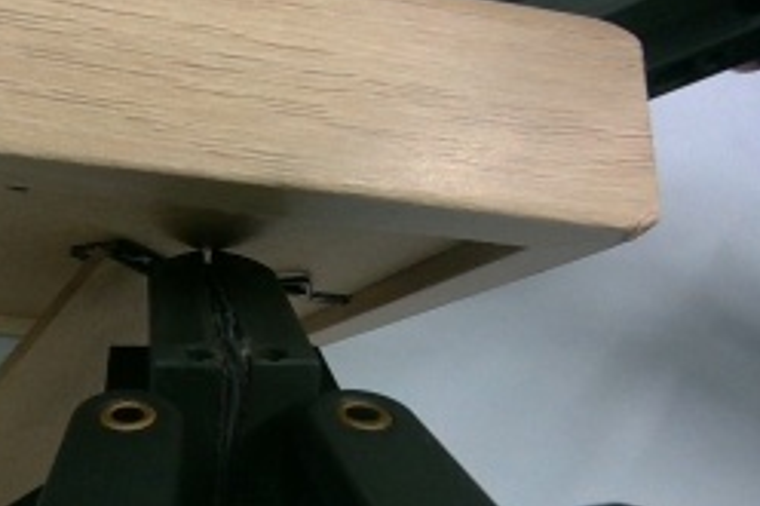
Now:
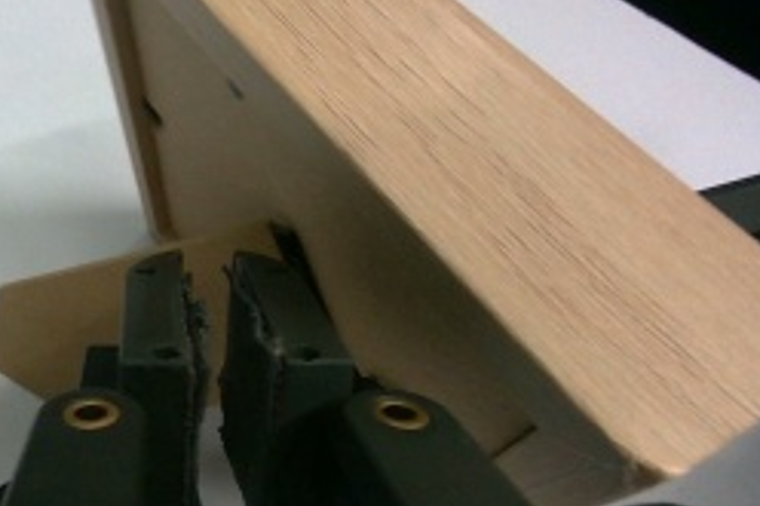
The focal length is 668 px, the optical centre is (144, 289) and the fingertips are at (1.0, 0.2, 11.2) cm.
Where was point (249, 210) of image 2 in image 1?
[46, 236]
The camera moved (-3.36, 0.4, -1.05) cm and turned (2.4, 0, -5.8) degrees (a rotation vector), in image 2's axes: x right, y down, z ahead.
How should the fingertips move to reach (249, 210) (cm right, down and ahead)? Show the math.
Same point in image 1: (46, 236)
Lens distortion: small
With the camera's turn undone = (46, 236) rotated by (-2.4, 0, 5.8) degrees = (51, 254)
Shift in x = 51 − 249 = -198 px
Pixels from centre = 51 − 144 = -93 px
Depth = (focal length × move right − pixels from centre × move ahead) ÷ shift = (668 × (-3.36) − (-93) × (-1.05)) ÷ (-198) = (-2244.48 − 97.65) ÷ (-198) = -2342.13 ÷ (-198) = 11.8 cm
Right of the camera = (x − centre x) × depth ÷ focal length = (249 − 144) × 11.8 ÷ 668 = 1.9 cm
Down from the camera = (y − centre y) × depth ÷ focal length = (210 − 289) × 11.8 ÷ 668 = -1.4 cm
Offset = (right, down, depth) − fingertips = (1.9, -1.4, 11.8) − (1.0, 0.2, 11.2) = (0.9, -1.6, 0.6) cm
Would closing now pinch that exact spot? maybe
